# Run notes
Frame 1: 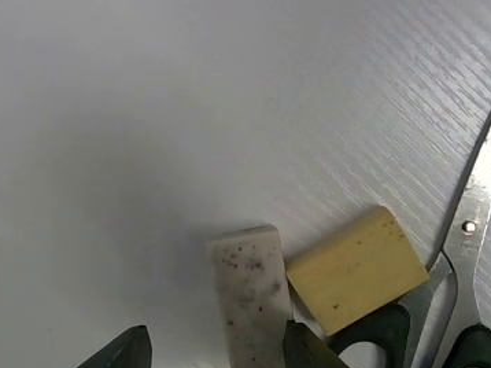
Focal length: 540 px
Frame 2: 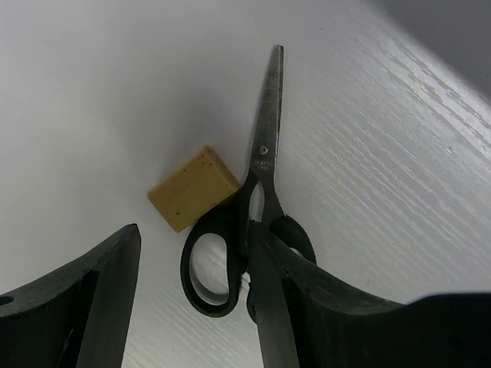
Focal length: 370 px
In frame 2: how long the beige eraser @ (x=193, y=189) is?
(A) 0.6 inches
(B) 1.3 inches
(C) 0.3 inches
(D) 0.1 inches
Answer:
B
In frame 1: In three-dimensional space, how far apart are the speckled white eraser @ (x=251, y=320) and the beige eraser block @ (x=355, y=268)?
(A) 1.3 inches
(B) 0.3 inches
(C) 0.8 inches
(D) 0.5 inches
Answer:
A
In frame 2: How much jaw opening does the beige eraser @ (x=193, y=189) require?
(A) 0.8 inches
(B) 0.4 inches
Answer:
A
